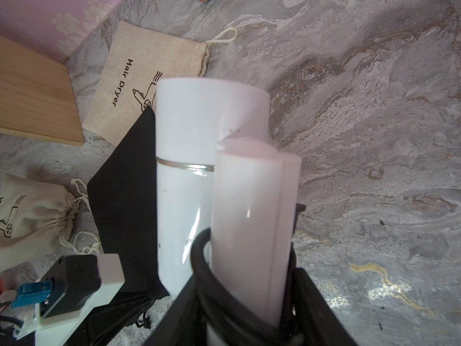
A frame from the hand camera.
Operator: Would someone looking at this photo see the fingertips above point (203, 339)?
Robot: Yes.
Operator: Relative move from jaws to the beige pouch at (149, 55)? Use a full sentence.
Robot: Measured from the fingertips in the gripper frame, the beige pouch at (149, 55) lies 0.180 metres left, 0.103 metres up and 0.337 metres forward.
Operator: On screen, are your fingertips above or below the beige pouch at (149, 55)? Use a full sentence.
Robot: In the image, the fingertips are below the beige pouch at (149, 55).
